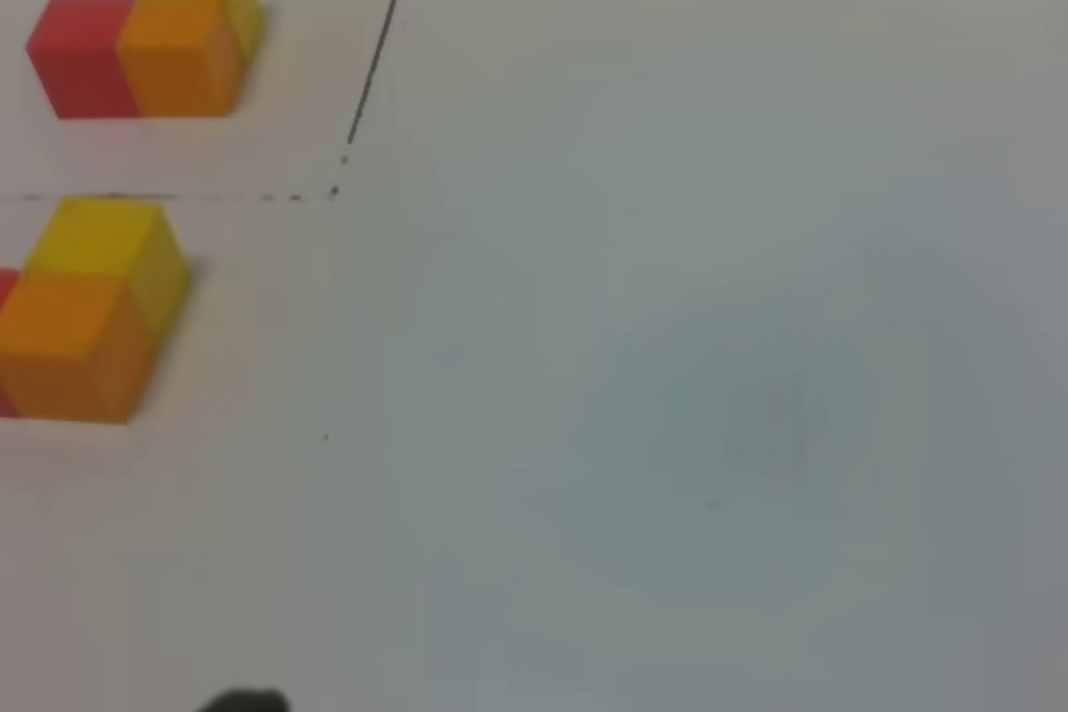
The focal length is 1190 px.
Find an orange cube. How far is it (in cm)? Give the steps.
Position in the image: (82, 341)
Edges: (74, 420), (80, 280)
Size in the image = sqrt((80 - 74)**2 + (420 - 280)**2) = 140 px
Physical size ~ 5.2 cm
Distance = focal length * physical size / size in the image = 1190 * 5.2 / 140 = 44.2 cm
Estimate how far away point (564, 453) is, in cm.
44.5
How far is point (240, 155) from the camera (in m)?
0.558
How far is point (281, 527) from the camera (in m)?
0.429
